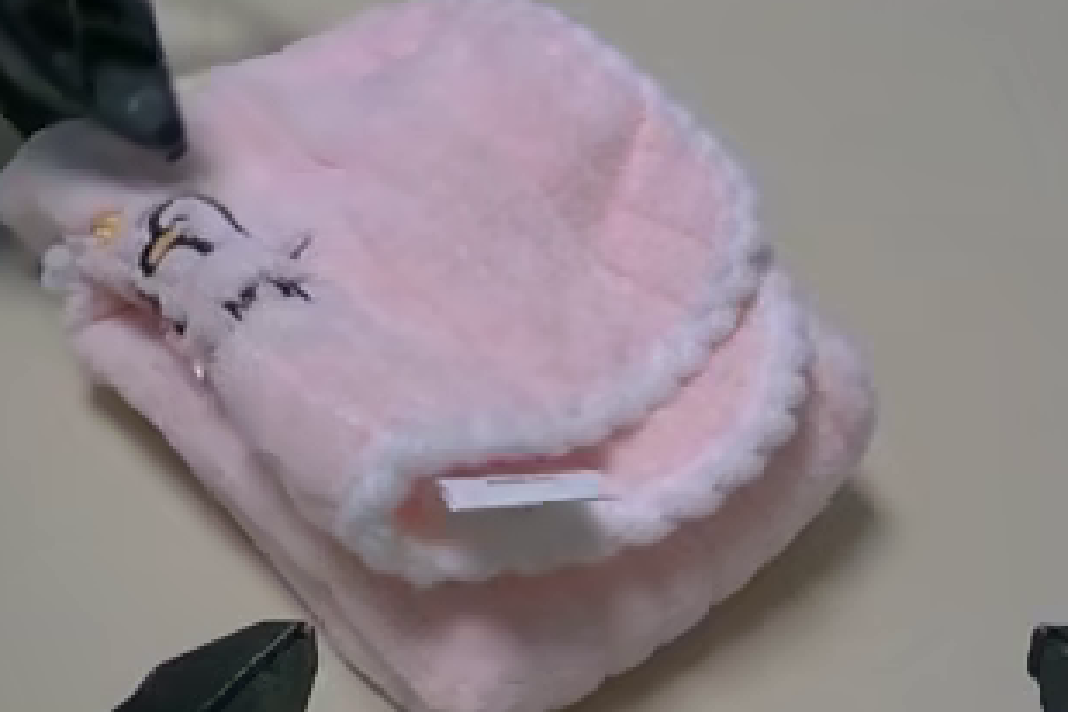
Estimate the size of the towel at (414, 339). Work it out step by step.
Real size ≈ 12.0 cm
Edge pixels: (226, 506), (679, 106)
Apparent size = √((679 − 226)² + (506 − 106)²) = 604 px
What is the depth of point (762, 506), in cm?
24.7
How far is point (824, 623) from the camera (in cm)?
25.6
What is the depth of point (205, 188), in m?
0.28
